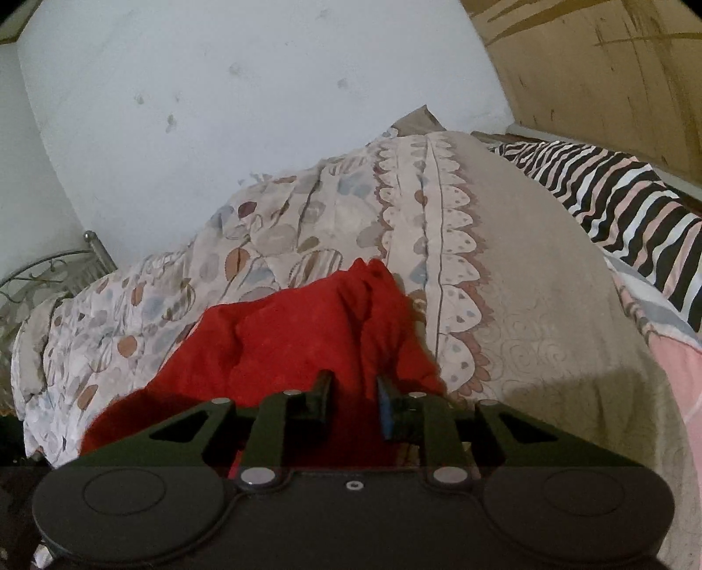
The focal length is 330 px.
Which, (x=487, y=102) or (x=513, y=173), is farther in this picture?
(x=487, y=102)

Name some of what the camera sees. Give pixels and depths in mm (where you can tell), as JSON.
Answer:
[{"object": "red garment", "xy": [281, 347]}, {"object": "zebra-striped pillow", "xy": [622, 206], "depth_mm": 263}, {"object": "patterned bedspread", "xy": [272, 245], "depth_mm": 488}]

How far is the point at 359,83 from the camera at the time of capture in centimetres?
107.2

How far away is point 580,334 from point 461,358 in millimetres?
82

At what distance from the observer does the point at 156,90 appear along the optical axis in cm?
108.0

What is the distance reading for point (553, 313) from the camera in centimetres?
19.7

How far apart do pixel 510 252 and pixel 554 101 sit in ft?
2.652

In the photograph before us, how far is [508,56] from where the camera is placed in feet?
2.571

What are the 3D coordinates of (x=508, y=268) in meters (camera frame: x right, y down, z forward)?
(0.126, -0.028, 0.249)

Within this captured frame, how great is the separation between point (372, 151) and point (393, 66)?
2.514 ft

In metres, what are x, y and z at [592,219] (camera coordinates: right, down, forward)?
(0.279, -0.098, 0.304)

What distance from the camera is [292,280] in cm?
40.6

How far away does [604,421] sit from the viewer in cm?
11.9

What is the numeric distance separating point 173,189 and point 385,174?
4.357 ft

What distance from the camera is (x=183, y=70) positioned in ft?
3.408

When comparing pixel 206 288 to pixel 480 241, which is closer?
pixel 480 241

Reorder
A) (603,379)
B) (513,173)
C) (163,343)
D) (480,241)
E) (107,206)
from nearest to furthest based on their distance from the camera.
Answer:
(603,379), (480,241), (513,173), (163,343), (107,206)

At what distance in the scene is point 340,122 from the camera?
1169mm
